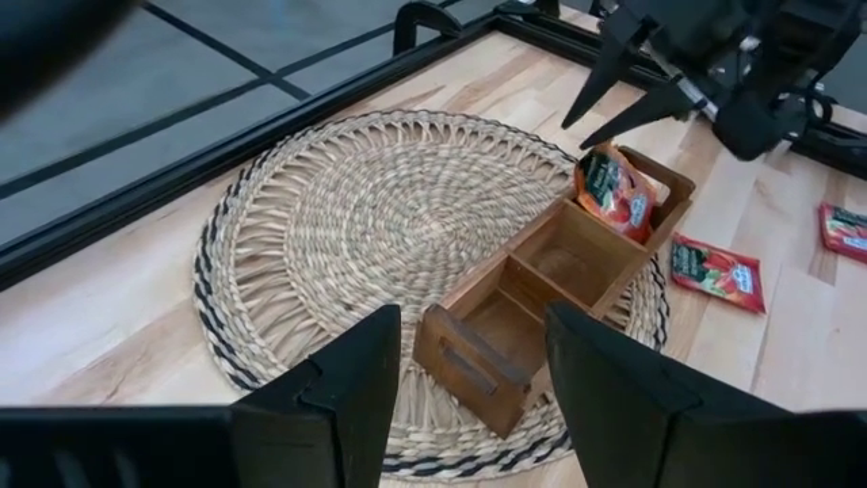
1. How far to the left or right of where the gripper is pointing is the orange tea sachet at x=615, y=190 in inches?
Should be 5.0 in right.
2. Should the TCP slide left or right to align with the red strawberry sachet at x=714, y=271?
Looks like right.
3. gripper pushed 20 in where it points... still short of the orange tea sachet at x=615, y=190?
no
